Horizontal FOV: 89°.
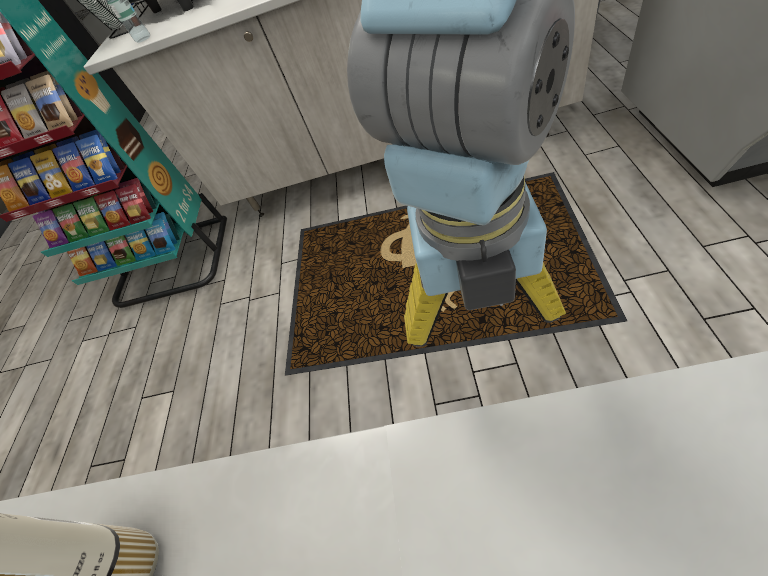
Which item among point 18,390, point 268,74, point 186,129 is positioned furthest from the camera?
point 18,390

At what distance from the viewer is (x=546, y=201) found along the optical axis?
170.6 centimetres

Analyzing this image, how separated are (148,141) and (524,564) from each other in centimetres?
206.5

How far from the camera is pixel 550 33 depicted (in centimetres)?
14.1

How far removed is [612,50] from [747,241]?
1477 mm

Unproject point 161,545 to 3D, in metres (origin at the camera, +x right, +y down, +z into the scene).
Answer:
(-0.228, 0.264, 0.398)

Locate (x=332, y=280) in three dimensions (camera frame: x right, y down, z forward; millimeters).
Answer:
(-232, -34, 1753)

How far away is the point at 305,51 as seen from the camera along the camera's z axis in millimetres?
1465

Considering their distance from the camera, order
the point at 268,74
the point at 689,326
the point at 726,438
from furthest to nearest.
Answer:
the point at 268,74, the point at 689,326, the point at 726,438

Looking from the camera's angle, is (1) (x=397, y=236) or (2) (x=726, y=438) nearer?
(2) (x=726, y=438)

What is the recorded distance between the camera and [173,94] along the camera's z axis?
5.034 feet

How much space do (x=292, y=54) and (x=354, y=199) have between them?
0.738 meters

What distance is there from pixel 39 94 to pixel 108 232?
53.4cm

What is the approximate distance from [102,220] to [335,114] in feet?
3.643

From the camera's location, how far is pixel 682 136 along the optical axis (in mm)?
1521

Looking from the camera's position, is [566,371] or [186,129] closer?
[566,371]

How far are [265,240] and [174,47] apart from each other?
2.938 ft

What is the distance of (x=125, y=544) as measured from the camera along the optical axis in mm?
359

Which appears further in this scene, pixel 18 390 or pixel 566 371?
pixel 18 390

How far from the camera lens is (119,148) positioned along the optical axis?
156.9 centimetres

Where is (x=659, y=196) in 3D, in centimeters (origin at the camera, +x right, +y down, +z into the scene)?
(112.0, -37.2, 157.9)

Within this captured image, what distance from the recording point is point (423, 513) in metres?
0.357

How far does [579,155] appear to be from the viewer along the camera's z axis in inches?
71.75
